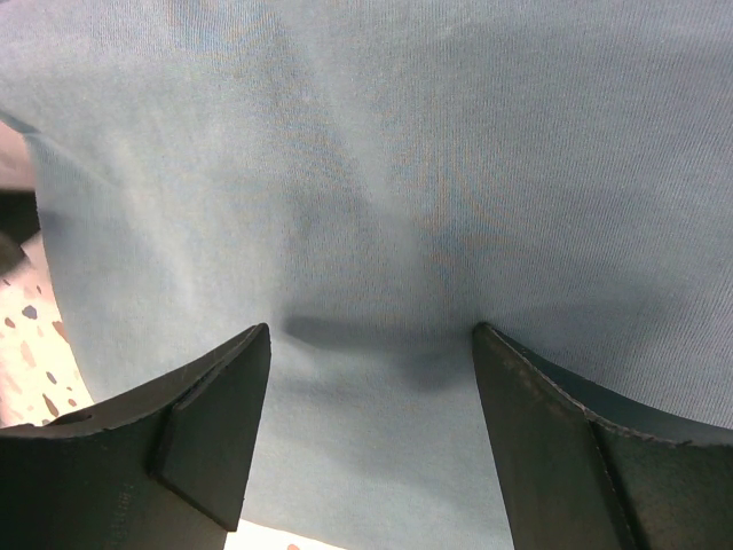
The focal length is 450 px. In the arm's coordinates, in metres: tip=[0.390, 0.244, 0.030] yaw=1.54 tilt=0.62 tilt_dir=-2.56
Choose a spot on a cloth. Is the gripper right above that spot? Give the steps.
Cloth: pixel (370, 178)
Spot straight below the gripper: (373, 334)
Error right in the image ~ 0.000 m
Error up in the image ~ 0.052 m
Image right, in the arm's axes = (cos(yaw), sin(yaw)) = (cos(1.54), sin(1.54)) = (0.031, 1.000)
Image up, in the arm's axes = (-sin(yaw), cos(yaw)) = (-1.000, 0.031)
Move = error right * image right + error up * image up = 0.000 * (0.031, 1.000) + 0.052 * (-1.000, 0.031) = (-0.052, 0.002) m
New position = tip + move = (0.390, 0.244) + (-0.052, 0.002) = (0.338, 0.246) m
Length of the move = sqrt((-0.052)**2 + 0.002**2) = 0.052 m
Lined up (within 0.02 m)? 0.052 >= 0.02, so no
